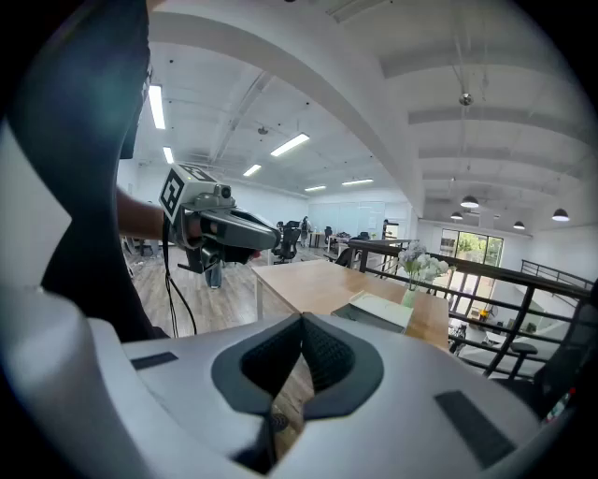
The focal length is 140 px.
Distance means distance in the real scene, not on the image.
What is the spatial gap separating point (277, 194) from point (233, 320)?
208.39 inches

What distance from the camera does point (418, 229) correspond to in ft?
16.264

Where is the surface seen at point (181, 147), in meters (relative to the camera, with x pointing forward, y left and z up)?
(3.027, 3.574, 2.878)

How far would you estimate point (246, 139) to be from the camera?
3356mm

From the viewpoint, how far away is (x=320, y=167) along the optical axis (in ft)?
16.522

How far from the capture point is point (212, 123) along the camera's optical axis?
2.427m

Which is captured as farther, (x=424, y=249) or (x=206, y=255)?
(x=424, y=249)

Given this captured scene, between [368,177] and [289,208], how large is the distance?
137.57 inches

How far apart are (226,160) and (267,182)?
72.50 inches

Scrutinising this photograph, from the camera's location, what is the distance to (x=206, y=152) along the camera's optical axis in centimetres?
355.3

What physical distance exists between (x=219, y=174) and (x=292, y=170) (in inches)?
113.48

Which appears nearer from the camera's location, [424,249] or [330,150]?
[424,249]

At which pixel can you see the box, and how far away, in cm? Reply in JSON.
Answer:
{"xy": [378, 312], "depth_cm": 47.0}

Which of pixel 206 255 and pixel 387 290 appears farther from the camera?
pixel 387 290

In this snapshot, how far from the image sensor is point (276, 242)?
16.8 cm

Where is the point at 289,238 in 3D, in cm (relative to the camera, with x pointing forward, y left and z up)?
(299.4, 22.6, 8.9)

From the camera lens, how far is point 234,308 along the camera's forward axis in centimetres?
162.7

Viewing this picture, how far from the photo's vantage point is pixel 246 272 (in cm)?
288.3
